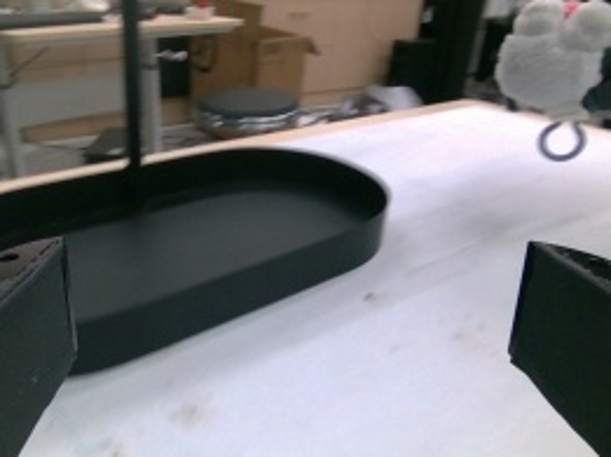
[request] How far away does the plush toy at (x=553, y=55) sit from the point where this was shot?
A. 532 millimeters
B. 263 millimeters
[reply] B. 263 millimeters
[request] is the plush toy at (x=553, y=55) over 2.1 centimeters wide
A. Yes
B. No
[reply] A. Yes
